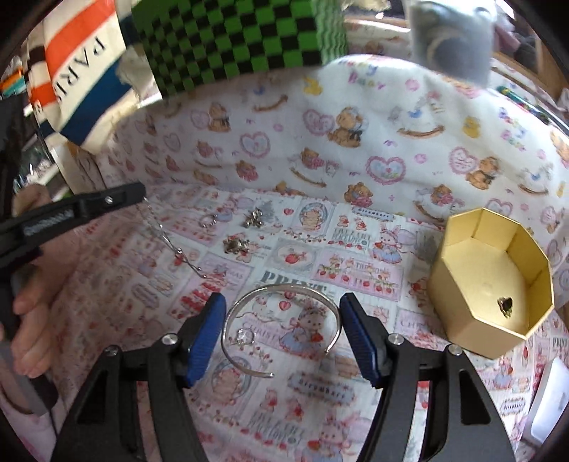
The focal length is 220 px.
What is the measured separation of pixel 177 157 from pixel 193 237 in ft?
0.443

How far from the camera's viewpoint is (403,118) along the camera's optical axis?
12.9cm

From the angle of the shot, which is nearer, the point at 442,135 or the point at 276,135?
the point at 442,135

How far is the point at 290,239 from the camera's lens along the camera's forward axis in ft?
0.652

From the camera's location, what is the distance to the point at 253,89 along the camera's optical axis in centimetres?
15.8

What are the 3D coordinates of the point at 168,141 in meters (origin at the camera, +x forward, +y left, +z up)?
(0.246, 0.156, 0.135)

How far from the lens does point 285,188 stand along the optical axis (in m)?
0.240

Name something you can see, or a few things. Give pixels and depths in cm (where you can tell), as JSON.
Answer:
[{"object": "printed cloth", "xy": [320, 409], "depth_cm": 10.2}, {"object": "small clear-stoned ring", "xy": [244, 336]}, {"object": "thin chain", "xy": [165, 236]}, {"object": "silver bangle", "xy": [285, 288]}, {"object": "teddy-bear sheet", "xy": [356, 142], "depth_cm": 16.3}, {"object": "open gold octagonal box", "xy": [462, 306], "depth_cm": 9.8}]

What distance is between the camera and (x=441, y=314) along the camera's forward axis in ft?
0.406

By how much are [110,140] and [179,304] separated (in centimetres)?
36.6

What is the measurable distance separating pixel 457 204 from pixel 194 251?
0.261 meters

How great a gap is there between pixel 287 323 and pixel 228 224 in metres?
0.124

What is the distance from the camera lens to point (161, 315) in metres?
0.160

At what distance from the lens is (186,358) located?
6.4 centimetres

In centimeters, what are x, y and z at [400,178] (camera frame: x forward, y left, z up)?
(17.0, -10.5, 5.5)

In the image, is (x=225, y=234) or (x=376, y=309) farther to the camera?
(x=225, y=234)

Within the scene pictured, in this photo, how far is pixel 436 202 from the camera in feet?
0.548

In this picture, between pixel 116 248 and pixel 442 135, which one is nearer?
pixel 442 135
